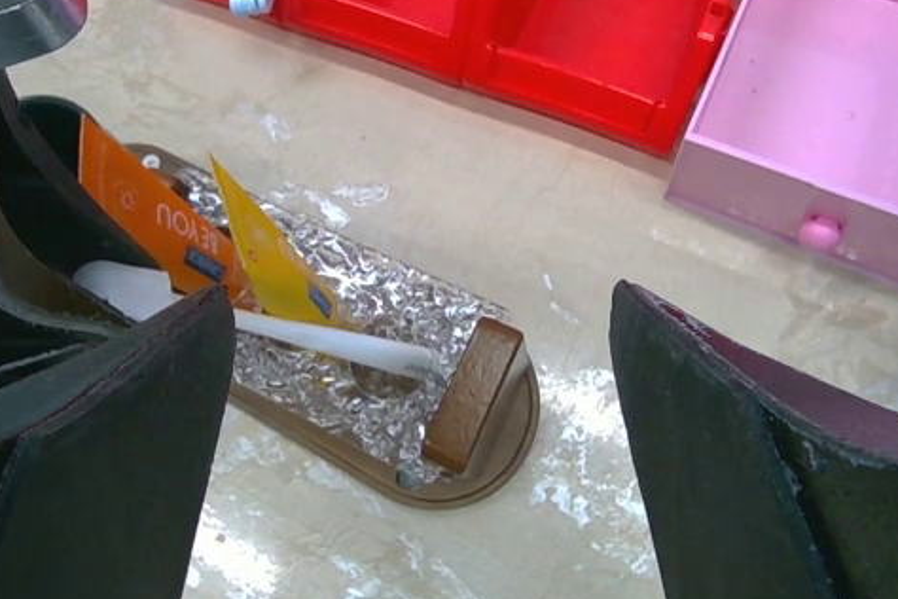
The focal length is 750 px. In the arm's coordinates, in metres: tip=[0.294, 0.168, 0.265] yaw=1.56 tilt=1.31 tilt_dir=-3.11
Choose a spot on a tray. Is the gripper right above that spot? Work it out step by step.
Tray: at (521, 431)
Going straight down, the gripper lands at: (486, 416)
Gap right in the image ≈ 0.010 m
Gap up in the image ≈ 0.005 m (measured in the arm's xy plane; from this camera angle, the point appears below the landing spot)
Image right, in the arm's axes = (cos(yaw), sin(yaw)) = (cos(1.56), sin(1.56)) = (0.011, 1.000)
Image up, in the arm's axes = (-sin(yaw), cos(yaw)) = (-1.000, 0.011)
Move = gap right × image right + gap up × image up = 0.010 × (0.011, 1.000) + 0.005 × (-1.000, 0.011) = (-0.005, 0.010) m
New position = tip + move = (0.294, 0.168) + (-0.005, 0.010) = (0.289, 0.178) m
Distance to move = √((-0.005)² + 0.010²) = 0.011 m
Lined up (within 0.02 m)? 0.011 < 0.02, so yes
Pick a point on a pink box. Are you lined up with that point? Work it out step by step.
Pink box: at (876, 67)
Going straight down, the gripper lands at: (486, 416)
Gap right in the image ≈ 0.217 m
Gap up in the image ≈ 0.198 m
Image right, in the arm's axes = (cos(yaw), sin(yaw)) = (cos(1.56), sin(1.56)) = (0.011, 1.000)
Image up, in the arm's axes = (-sin(yaw), cos(yaw)) = (-1.000, 0.011)
Move = gap right × image right + gap up × image up = 0.217 × (0.011, 1.000) + 0.198 × (-1.000, 0.011) = (-0.196, 0.219) m
New position = tip + move = (0.294, 0.168) + (-0.196, 0.219) = (0.098, 0.387) m
Distance to move = √((-0.196)² + 0.219²) = 0.294 m
Lined up (within 0.02 m)? 0.294 ≥ 0.02, so no
